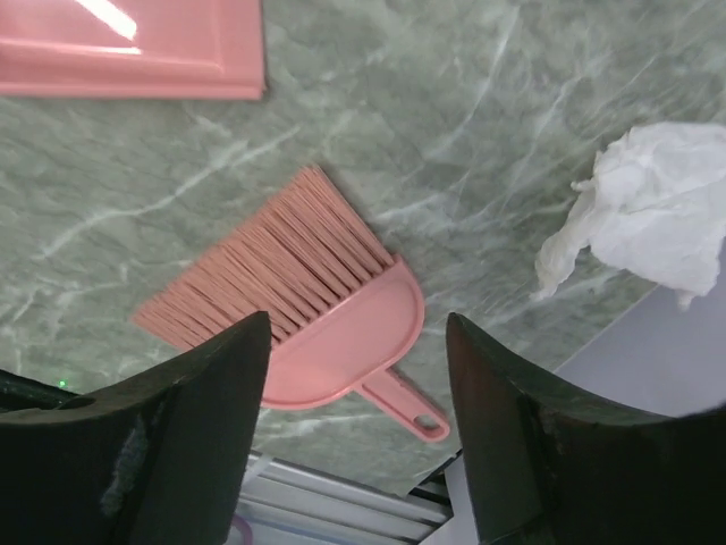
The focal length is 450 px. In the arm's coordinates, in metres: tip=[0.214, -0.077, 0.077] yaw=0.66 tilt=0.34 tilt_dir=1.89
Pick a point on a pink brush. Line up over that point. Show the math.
Pink brush: pixel (303, 261)
Spot straight below the gripper: (344, 236)
Gap right in the picture ≈ -0.020 m
Gap up in the picture ≈ -0.014 m
Picture right, in the arm's axes = (cos(yaw), sin(yaw)) = (cos(0.66), sin(0.66)) = (0.790, 0.613)
Picture up, in the arm's axes = (-sin(yaw), cos(yaw)) = (-0.613, 0.790)
Move = gap right * picture right + gap up * picture up = -0.020 * (0.790, 0.613) + (-0.014) * (-0.613, 0.790) = (-0.007, -0.023) m
Goal = tip + move = (0.214, -0.077) + (-0.007, -0.023) = (0.207, -0.100) m
Distance to move = sqrt((-0.007)^2 + (-0.023)^2) = 0.024 m
Already lined up (within 0.02 m)? 0.024 >= 0.02, so no
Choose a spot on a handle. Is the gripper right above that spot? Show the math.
Handle: pixel (387, 391)
Spot straight below the gripper: (344, 236)
Gap right in the picture ≈ 0.022 m
Gap up in the picture ≈ -0.106 m
Picture right, in the arm's axes = (cos(yaw), sin(yaw)) = (cos(0.66), sin(0.66)) = (0.790, 0.613)
Picture up, in the arm's axes = (-sin(yaw), cos(yaw)) = (-0.613, 0.790)
Move = gap right * picture right + gap up * picture up = 0.022 * (0.790, 0.613) + (-0.106) * (-0.613, 0.790) = (0.082, -0.070) m
Goal = tip + move = (0.214, -0.077) + (0.082, -0.070) = (0.296, -0.147) m
Distance to move = sqrt(0.082^2 + (-0.070)^2) = 0.108 m
Lined up (within 0.02 m)? 0.108 >= 0.02, so no
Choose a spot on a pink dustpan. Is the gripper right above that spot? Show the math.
Pink dustpan: pixel (64, 48)
Spot straight below the gripper: (344, 236)
Gap right in the picture ≈ -0.096 m
Gap up in the picture ≈ 0.079 m
Picture right, in the arm's axes = (cos(yaw), sin(yaw)) = (cos(0.66), sin(0.66)) = (0.790, 0.613)
Picture up, in the arm's axes = (-sin(yaw), cos(yaw)) = (-0.613, 0.790)
Move = gap right * picture right + gap up * picture up = -0.096 * (0.790, 0.613) + 0.079 * (-0.613, 0.790) = (-0.124, 0.004) m
Goal = tip + move = (0.214, -0.077) + (-0.124, 0.004) = (0.090, -0.073) m
Distance to move = sqrt((-0.124)^2 + 0.004^2) = 0.124 m
Lined up (within 0.02 m)? 0.124 >= 0.02, so no
